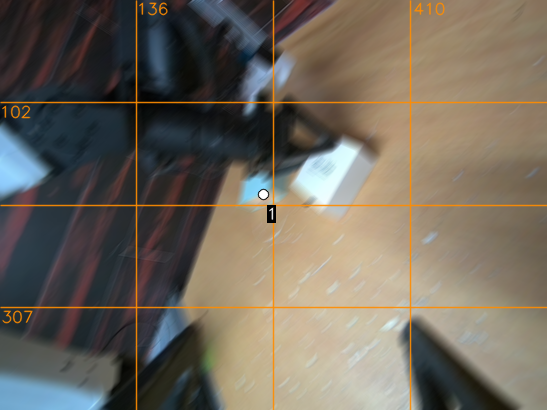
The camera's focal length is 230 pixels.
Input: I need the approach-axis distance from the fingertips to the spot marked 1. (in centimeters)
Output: Roughly 29.1 cm
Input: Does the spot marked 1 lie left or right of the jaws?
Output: Left
